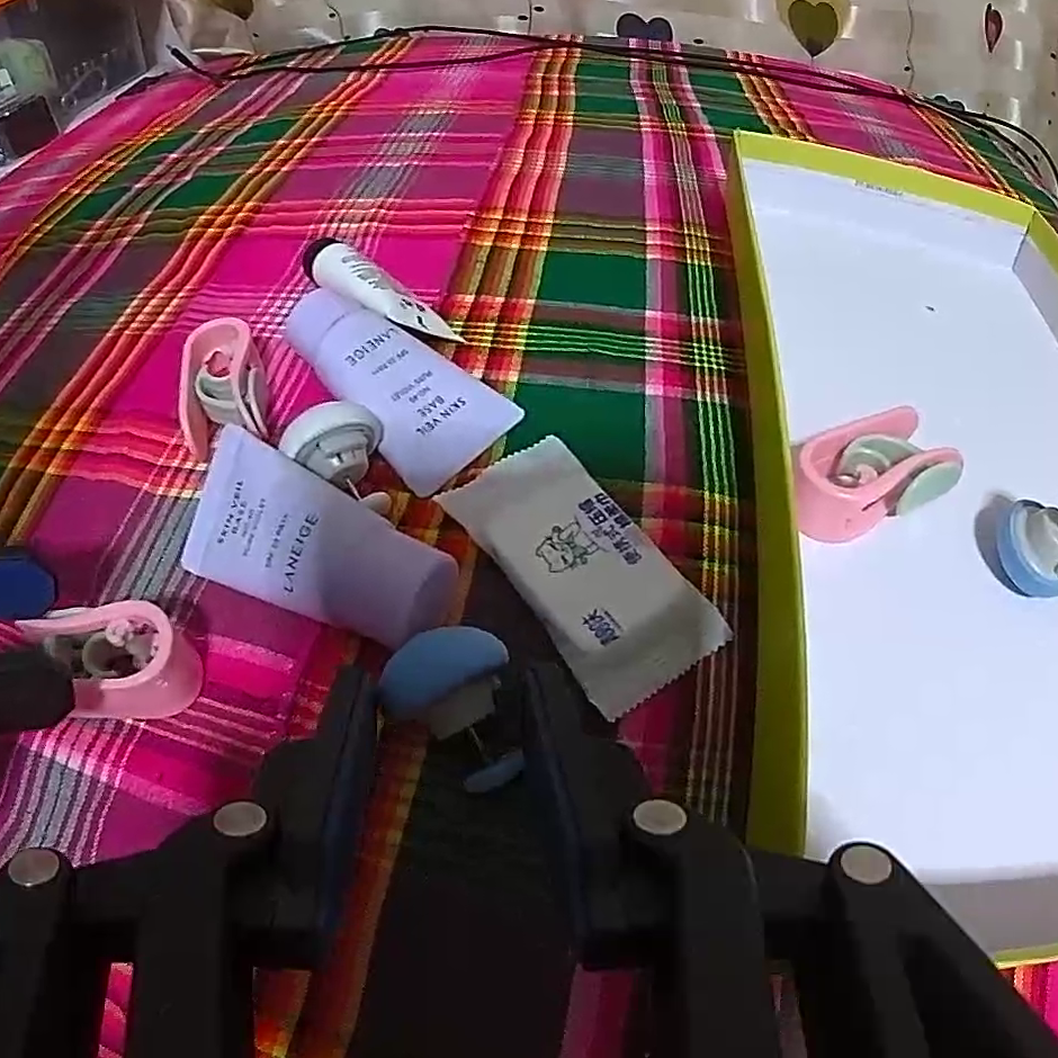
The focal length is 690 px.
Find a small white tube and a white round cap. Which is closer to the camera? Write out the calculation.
Small white tube: pixel (361, 276), depth ≈ 20.7 cm
White round cap: pixel (333, 433), depth ≈ 16.0 cm
Compare the depths: 16.0 < 20.7
Closer to the camera: white round cap
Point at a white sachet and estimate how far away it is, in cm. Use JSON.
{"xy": [592, 568], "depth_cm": 14.7}
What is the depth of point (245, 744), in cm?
13.6
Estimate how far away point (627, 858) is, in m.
0.075
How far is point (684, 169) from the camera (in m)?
0.283
